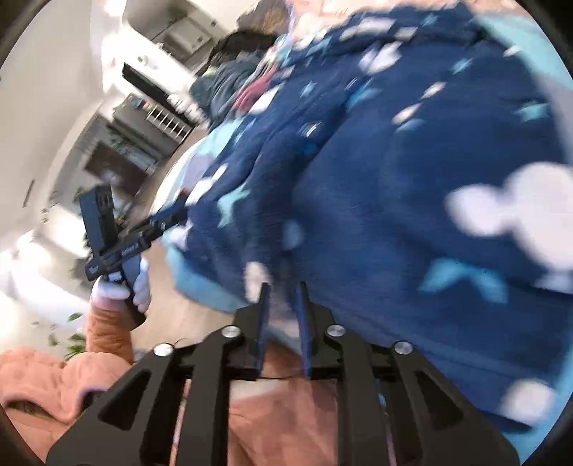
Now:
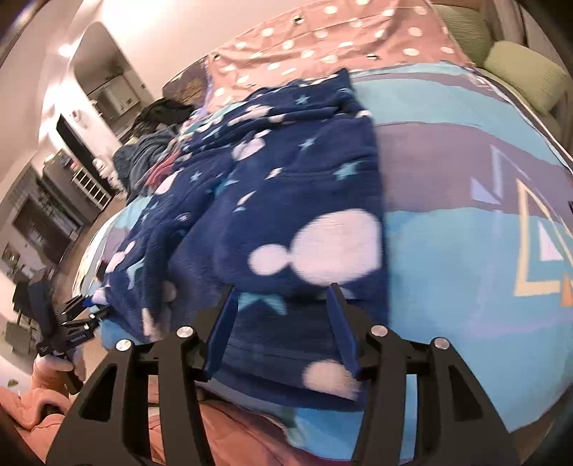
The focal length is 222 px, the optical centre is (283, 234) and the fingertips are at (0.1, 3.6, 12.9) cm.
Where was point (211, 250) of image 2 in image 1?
[374, 179]
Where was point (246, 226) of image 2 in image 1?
[433, 149]
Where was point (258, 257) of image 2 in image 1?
[461, 203]
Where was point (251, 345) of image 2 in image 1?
[440, 347]
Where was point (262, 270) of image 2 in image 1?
[472, 226]
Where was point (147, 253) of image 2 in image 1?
[256, 176]
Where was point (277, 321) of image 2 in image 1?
[490, 312]
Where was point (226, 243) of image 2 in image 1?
[403, 171]
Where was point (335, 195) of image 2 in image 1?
[534, 139]
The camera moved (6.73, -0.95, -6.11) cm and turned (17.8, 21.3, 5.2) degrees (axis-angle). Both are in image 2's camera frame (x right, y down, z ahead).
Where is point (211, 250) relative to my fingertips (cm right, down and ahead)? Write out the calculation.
Same point in image 1: (374, 179)
Lens distortion: too large to triangulate
Depth ≈ 19.0 cm
Right of the camera ≈ -6.5 cm
Down from the camera ≈ 1.4 cm
From the fingertips = (right, down, depth) - fingertips = (-6.5, 1.4, 19.0) - (0.1, 3.6, 12.9) = (-6.6, -2.2, 6.1) cm
Between the fingers? no
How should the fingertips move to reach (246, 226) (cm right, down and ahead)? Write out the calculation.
Same point in image 1: (433, 149)
Lens distortion: too large to triangulate
Depth ≈ 18.4 cm
Right of the camera = (x - centre x) · depth / focal length = (246 - 283) · 18.4 / 222 = -3.1 cm
Down from the camera = (y - centre y) · depth / focal length = (226 - 234) · 18.4 / 222 = -0.7 cm
From the fingertips = (right, down, depth) - fingertips = (-3.1, -0.7, 18.4) - (0.1, 3.6, 12.9) = (-3.2, -4.3, 5.5) cm
Between the fingers? no
